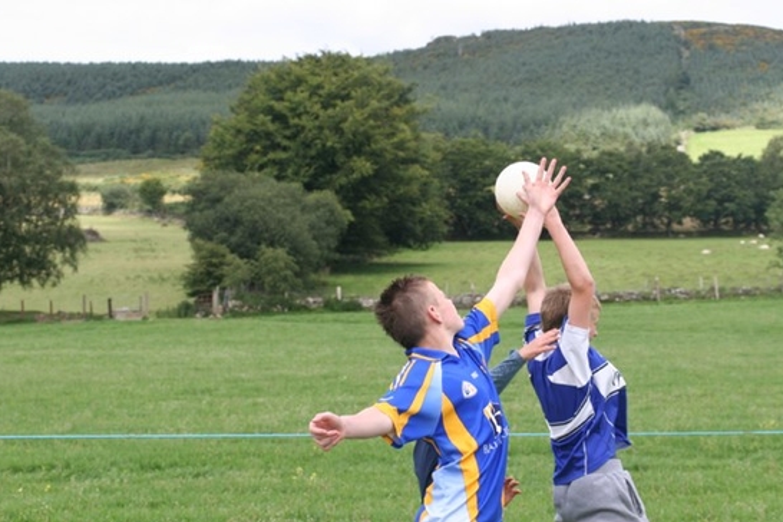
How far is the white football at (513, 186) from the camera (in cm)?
712.9
